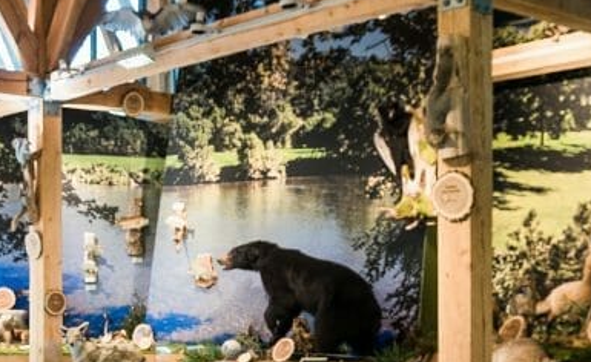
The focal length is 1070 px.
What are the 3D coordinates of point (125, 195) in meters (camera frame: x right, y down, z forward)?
(-1.87, 0.16, 11.66)

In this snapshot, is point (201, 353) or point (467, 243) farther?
point (201, 353)

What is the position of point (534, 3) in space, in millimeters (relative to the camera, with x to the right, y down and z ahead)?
(1283, -951, 5803)

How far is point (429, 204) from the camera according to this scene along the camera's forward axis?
795 centimetres

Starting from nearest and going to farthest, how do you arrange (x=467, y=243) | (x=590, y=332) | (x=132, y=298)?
1. (x=467, y=243)
2. (x=590, y=332)
3. (x=132, y=298)

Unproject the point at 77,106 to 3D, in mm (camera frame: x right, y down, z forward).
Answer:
(-2007, -686, 9779)

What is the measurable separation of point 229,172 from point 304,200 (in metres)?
0.89

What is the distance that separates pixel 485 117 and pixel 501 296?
2554mm

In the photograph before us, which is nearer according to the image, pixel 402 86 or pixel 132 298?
pixel 402 86

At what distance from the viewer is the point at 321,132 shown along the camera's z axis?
869 centimetres

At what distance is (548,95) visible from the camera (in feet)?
25.1

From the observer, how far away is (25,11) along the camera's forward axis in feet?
30.8

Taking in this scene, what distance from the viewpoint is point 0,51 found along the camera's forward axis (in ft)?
44.1

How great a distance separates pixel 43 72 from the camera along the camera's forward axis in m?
9.35

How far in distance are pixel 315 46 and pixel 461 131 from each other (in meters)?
3.58

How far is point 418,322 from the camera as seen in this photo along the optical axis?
8006 millimetres

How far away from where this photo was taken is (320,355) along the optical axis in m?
8.35

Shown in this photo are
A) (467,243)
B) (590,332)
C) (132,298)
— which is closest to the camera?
(467,243)

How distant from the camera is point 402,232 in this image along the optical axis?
26.6 feet

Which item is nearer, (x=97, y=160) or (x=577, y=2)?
(x=577, y=2)

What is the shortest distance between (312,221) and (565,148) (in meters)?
2.14

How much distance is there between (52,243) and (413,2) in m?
4.55

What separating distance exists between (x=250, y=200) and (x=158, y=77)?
3133 millimetres
